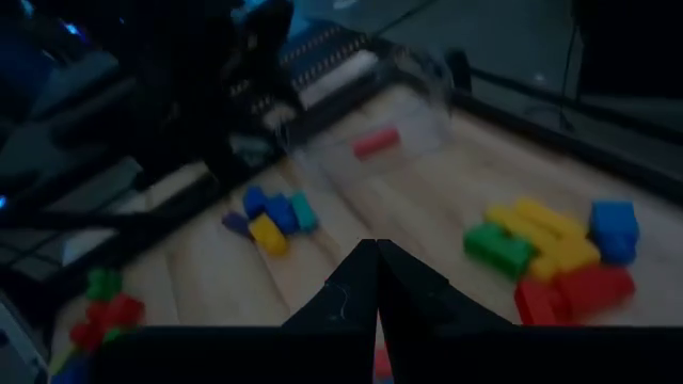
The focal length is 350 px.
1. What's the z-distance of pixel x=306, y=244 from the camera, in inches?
Approximately 19.0 in
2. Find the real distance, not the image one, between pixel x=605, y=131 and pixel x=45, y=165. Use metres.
Approximately 1.990 m
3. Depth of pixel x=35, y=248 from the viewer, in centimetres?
Approximately 65.5 cm
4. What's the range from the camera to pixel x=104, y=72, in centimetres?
Approximately 81.1 cm
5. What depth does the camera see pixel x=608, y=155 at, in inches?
Approximately 15.8 in
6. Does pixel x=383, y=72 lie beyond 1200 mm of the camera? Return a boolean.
False
